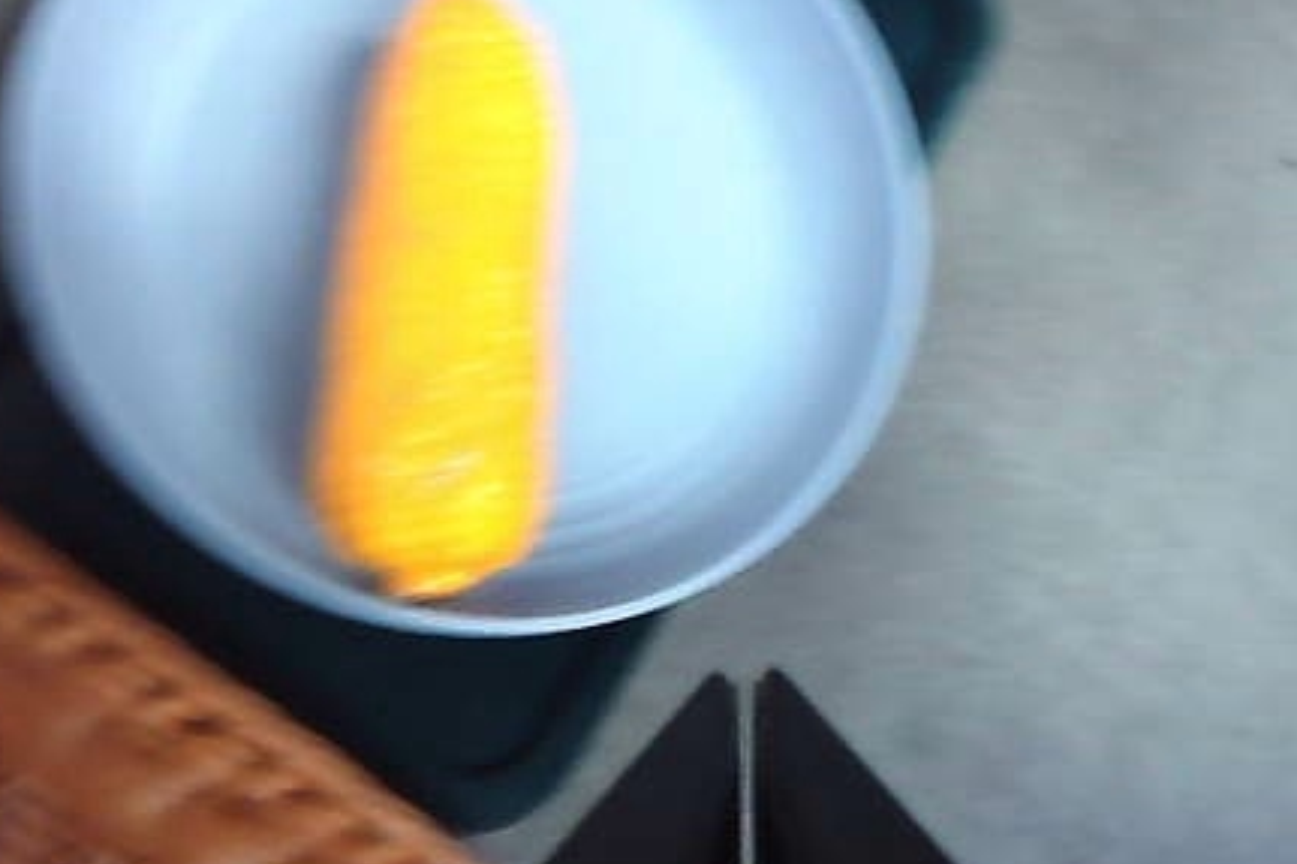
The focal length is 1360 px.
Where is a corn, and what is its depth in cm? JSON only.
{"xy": [443, 281], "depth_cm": 28.2}
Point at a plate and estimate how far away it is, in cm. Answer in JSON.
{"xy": [756, 136], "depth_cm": 36.2}
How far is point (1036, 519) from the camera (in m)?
0.365
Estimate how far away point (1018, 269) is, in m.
0.381
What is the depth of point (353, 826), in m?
0.250
